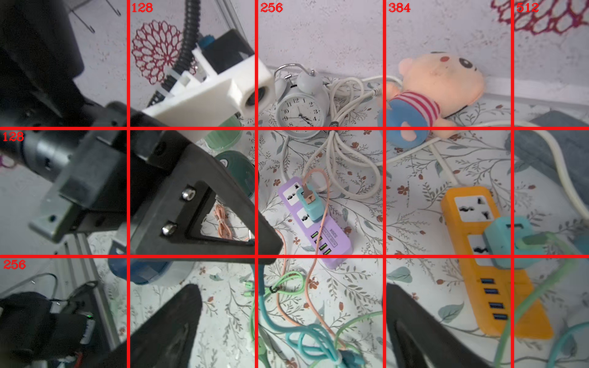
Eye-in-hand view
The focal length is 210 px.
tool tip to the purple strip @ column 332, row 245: 9 in
